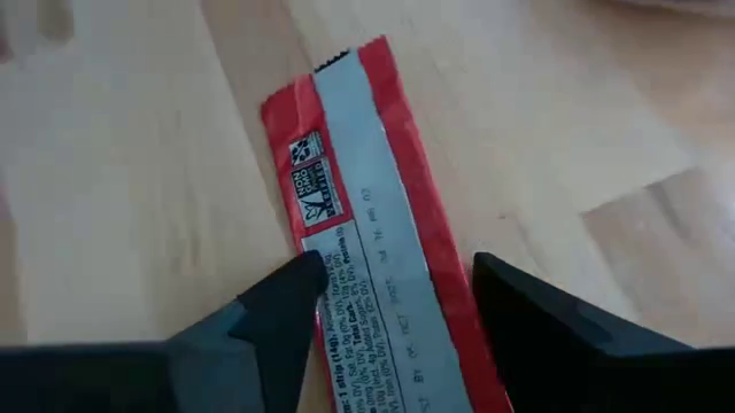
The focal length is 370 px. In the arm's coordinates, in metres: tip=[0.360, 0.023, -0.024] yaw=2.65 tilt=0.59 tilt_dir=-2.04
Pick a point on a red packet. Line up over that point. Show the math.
Red packet: pixel (368, 218)
Spot straight below the gripper: (403, 271)
Offset right in the image ≈ -0.010 m
Offset up in the image ≈ 0.013 m
Image right, in the arm's axes = (cos(yaw), sin(yaw)) = (cos(2.65), sin(2.65)) = (-0.882, 0.472)
Image up, in the arm's axes = (-sin(yaw), cos(yaw)) = (-0.472, -0.882)
Move = offset right × image right + offset up × image up = -0.010 × (-0.882, 0.472) + 0.013 × (-0.472, -0.882) = (0.003, -0.016) m
Goal = tip + move = (0.360, 0.023) + (0.003, -0.016) = (0.363, 0.007) m
Distance to move = √(0.003² + (-0.016)²) = 0.016 m
Lined up before moving (within 0.02 m)? 0.016 < 0.02, so yes
